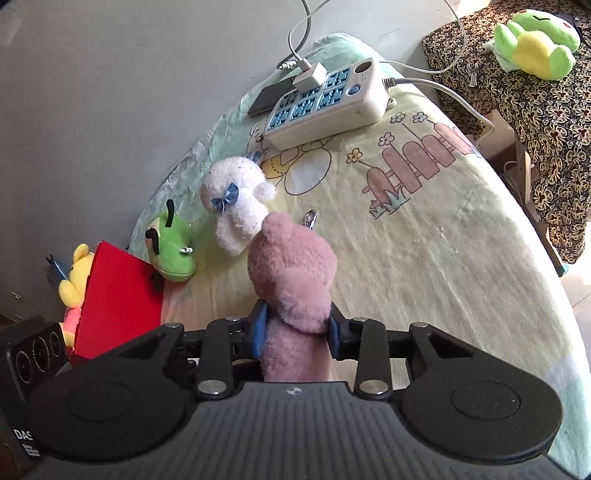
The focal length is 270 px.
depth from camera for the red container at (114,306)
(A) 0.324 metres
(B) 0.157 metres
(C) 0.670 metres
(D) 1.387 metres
(A)
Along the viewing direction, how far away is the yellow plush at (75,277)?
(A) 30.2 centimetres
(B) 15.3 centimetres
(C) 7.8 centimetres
(A)
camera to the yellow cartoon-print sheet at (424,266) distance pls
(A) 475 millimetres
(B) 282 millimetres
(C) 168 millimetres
(C)
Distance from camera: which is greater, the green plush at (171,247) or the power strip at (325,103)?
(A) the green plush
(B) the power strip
(A)
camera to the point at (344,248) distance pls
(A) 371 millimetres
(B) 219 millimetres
(B)
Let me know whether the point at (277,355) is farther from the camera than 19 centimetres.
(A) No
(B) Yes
(A)
